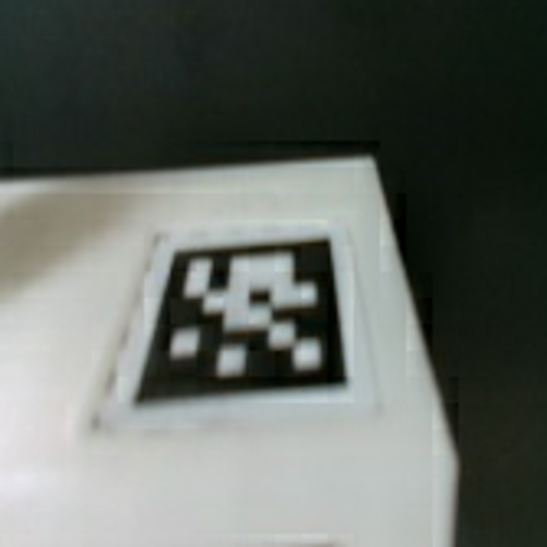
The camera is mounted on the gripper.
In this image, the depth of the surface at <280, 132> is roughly 9.5 cm.
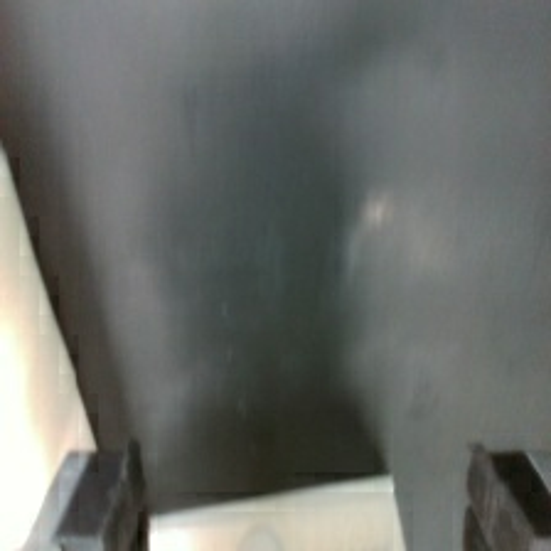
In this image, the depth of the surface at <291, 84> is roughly 10.4 cm.
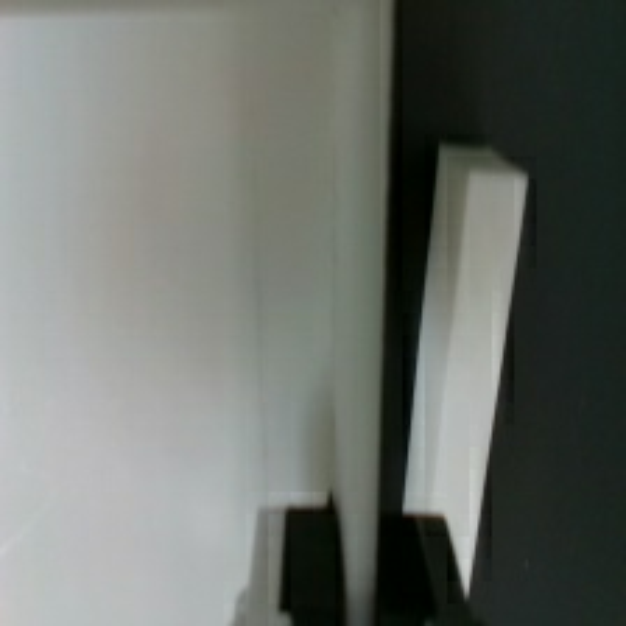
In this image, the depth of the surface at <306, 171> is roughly 13.8 cm.
